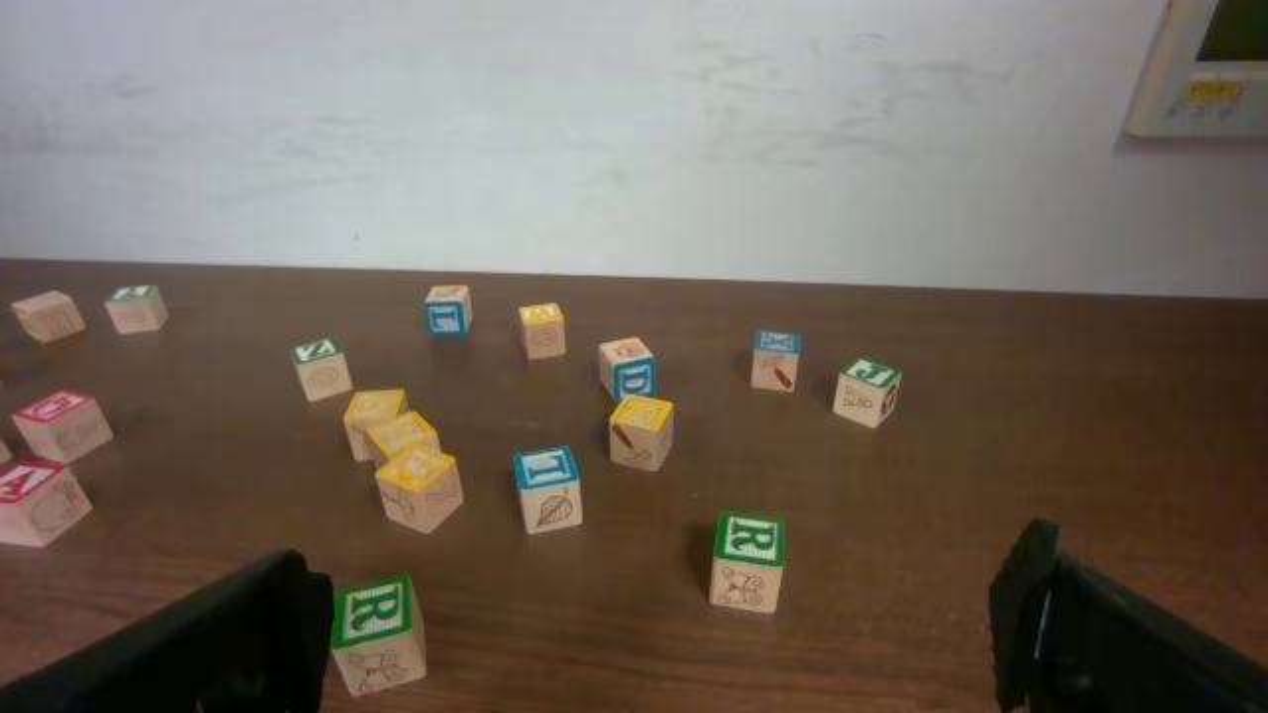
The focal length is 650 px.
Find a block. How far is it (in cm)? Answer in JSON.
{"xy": [745, 581], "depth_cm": 28.4}
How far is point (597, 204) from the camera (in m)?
0.598
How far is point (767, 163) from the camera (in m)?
0.564
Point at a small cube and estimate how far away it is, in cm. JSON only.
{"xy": [868, 379], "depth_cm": 41.3}
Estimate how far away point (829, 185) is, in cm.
56.8
